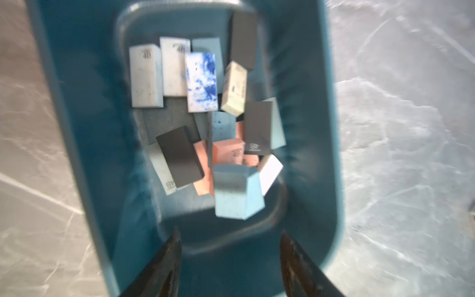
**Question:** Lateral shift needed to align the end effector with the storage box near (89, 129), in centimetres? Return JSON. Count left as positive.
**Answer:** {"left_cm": 8.3}

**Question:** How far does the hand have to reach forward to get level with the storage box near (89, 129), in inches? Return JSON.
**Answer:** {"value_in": 1.1}

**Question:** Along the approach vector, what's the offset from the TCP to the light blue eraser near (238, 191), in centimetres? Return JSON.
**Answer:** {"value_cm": 3.3}

